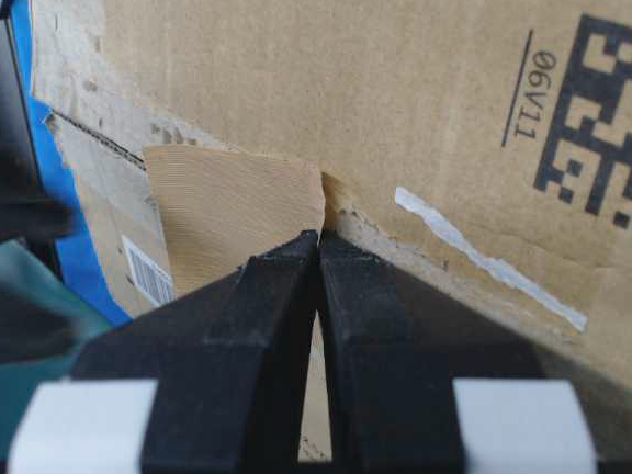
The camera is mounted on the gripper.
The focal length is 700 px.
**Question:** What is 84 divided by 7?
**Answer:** 12

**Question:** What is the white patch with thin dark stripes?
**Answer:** A barcode label

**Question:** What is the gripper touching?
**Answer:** The dark gripper fingers are pinching the edge of a cardboard flap.

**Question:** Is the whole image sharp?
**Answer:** No, parts are blurry

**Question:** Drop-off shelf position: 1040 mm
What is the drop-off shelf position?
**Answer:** 1040 mm

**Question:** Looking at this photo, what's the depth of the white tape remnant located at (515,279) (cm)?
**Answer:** The depth is 9.5 cm.

